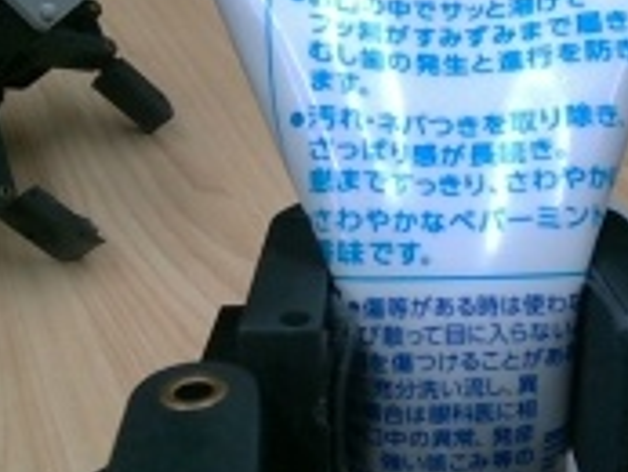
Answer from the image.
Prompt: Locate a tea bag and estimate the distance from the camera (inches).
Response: not in frame

Prompt: Estimate the real-world distance between the surface at (x=578, y=317) and the toothpaste tube at (x=459, y=128). [inches] A rough figure will do.
Response: about 1 inch

